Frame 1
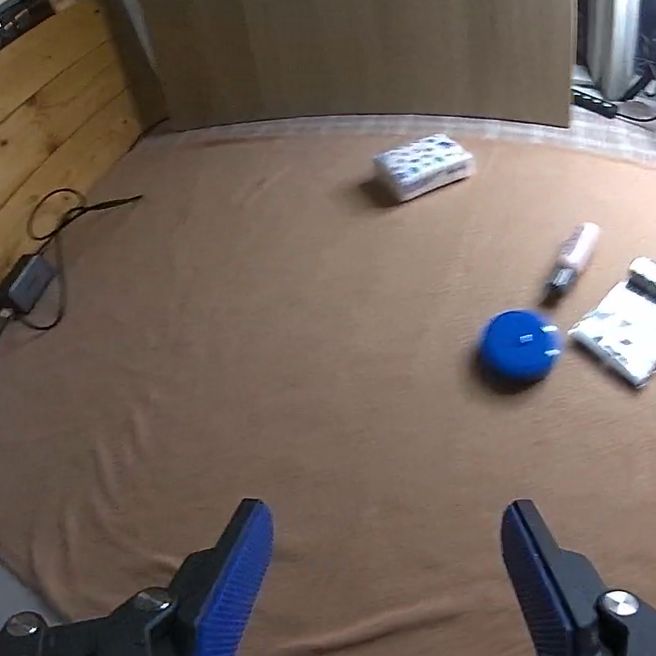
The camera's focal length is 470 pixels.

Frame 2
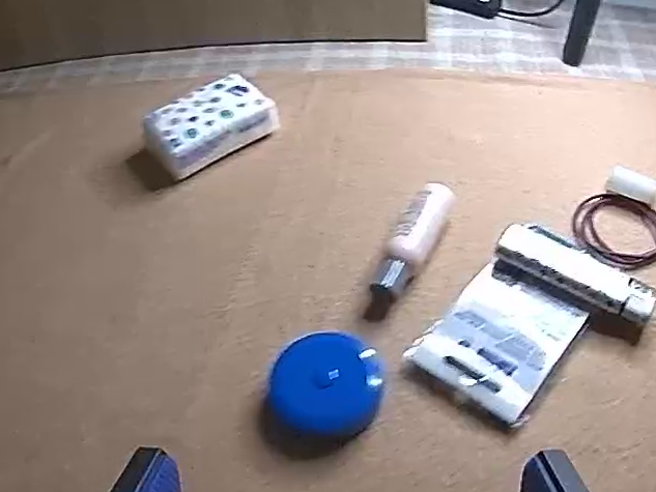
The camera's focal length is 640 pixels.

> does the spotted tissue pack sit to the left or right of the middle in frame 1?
right
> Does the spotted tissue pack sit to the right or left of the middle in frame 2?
left
